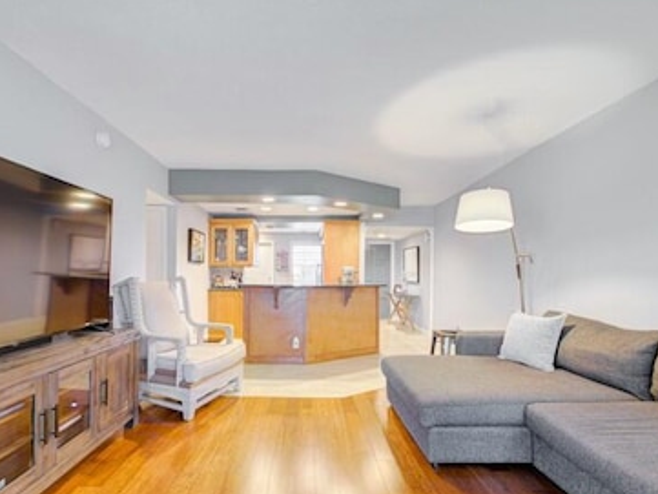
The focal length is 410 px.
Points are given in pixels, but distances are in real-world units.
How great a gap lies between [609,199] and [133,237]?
390cm

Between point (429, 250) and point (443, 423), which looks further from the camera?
point (429, 250)

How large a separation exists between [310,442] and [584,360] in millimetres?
1869

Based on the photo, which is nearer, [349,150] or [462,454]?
[462,454]

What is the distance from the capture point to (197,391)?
10.1 feet

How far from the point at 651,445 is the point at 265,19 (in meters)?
2.51

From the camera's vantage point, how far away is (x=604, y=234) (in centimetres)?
318

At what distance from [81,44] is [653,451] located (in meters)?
3.28

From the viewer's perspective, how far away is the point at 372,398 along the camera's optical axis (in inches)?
146

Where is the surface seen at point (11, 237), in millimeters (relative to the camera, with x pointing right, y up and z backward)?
(-1499, 34, -1844)

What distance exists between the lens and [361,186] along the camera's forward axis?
17.7ft

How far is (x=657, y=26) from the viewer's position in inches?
87.5

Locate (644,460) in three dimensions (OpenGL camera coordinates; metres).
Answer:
(1.19, -0.82, -1.58)

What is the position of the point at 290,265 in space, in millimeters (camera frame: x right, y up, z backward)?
(-983, -510, -9966)

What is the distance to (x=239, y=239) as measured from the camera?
6650 millimetres

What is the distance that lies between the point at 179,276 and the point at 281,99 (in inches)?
112

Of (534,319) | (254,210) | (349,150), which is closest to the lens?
(534,319)

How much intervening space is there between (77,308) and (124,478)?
1.03m

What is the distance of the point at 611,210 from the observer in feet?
10.3

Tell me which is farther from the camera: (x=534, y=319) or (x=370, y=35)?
(x=534, y=319)

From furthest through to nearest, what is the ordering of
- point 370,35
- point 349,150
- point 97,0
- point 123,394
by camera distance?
point 349,150 > point 123,394 > point 370,35 > point 97,0

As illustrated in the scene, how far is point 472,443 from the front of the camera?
232cm

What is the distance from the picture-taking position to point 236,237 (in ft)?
21.8
